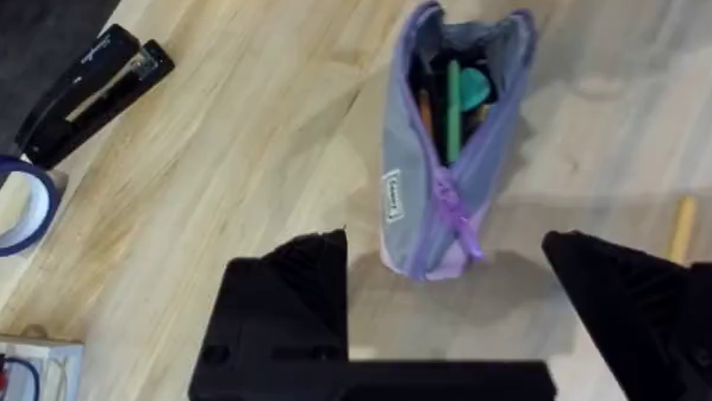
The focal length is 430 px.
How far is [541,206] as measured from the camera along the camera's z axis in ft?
1.237

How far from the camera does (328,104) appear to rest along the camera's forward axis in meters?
0.433

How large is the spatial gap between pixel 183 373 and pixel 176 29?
36.5cm

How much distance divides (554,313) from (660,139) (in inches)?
6.87

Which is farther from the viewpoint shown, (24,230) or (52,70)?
(52,70)

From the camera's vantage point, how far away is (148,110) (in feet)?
1.531

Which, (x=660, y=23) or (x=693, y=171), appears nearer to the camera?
(x=693, y=171)

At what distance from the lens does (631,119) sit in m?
0.382

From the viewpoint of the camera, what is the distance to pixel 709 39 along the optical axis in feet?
1.274

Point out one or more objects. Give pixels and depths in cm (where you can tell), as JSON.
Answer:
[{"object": "bag", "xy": [447, 168]}, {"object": "green pen", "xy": [455, 104], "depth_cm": 36.9}, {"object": "blue tape roll", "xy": [5, 205], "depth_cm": 46.5}]

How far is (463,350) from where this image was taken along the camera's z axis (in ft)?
1.180

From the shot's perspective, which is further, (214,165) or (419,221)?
(214,165)

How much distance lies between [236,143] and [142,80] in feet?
0.423

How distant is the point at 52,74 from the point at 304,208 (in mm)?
1723

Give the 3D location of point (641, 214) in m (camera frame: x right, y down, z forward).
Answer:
(0.236, 0.012, 0.363)

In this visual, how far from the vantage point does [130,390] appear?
396mm

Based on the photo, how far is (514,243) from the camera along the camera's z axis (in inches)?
14.70

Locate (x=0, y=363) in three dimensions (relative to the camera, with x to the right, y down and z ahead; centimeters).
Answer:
(-31.6, 14.5, 37.6)
